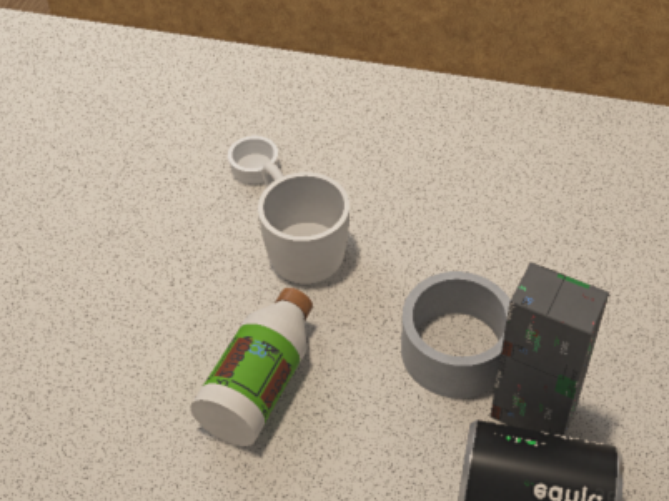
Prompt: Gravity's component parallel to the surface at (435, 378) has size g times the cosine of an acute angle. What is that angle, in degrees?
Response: 0 deg.

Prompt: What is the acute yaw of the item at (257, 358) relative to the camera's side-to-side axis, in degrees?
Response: 65 deg.

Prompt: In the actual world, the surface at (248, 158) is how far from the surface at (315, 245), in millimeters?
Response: 181mm.

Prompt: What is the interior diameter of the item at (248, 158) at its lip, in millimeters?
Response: 40mm.

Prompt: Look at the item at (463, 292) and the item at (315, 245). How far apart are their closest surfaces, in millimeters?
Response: 80mm.

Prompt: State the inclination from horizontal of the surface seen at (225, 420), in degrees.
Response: 90 deg.

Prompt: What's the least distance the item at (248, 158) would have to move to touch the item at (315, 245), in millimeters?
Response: 20mm.

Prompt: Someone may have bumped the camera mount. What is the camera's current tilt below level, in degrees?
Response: 51 deg.

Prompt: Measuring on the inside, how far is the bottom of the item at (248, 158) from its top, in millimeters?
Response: 18mm.

